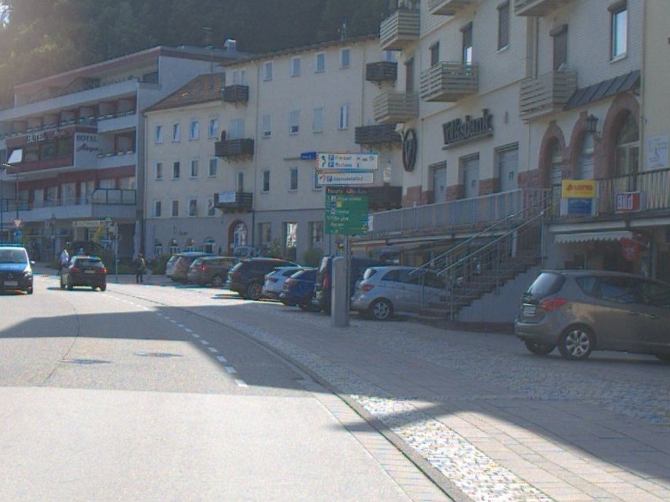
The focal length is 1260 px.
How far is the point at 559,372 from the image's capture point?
774 inches

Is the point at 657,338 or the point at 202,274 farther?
the point at 202,274

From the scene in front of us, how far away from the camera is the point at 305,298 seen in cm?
4209

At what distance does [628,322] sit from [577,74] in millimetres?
17301

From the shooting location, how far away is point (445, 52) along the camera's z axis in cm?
5136

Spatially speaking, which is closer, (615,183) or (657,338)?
(657,338)

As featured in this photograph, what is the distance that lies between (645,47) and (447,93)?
48.1 feet

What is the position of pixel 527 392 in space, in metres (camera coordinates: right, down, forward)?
(2.46, 1.73, 16.47)

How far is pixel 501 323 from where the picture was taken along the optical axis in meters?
33.6

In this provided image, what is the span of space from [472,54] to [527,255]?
15403 mm

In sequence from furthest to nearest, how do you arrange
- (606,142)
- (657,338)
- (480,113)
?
(480,113), (606,142), (657,338)

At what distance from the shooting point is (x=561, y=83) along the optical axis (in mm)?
39366

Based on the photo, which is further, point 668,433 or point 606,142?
point 606,142

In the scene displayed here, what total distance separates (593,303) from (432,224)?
70.6 ft

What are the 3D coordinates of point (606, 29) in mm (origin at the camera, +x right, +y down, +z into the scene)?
(7781, -6094, 37506)

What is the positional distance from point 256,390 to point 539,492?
6972 millimetres

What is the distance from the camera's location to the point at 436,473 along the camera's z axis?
33.4ft

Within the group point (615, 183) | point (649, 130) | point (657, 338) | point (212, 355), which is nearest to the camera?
point (212, 355)

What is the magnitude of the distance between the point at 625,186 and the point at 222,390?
16445 mm

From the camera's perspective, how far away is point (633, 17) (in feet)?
117

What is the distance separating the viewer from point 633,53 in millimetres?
35676

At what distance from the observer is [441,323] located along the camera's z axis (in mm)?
33238

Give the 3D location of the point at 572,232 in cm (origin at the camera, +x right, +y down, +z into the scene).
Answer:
(598, -44, 3273)
